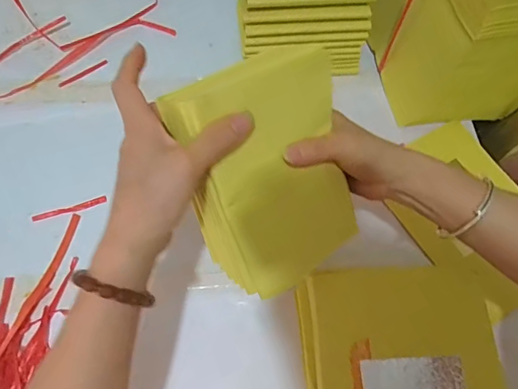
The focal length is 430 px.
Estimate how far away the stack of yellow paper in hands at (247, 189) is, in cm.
33.0
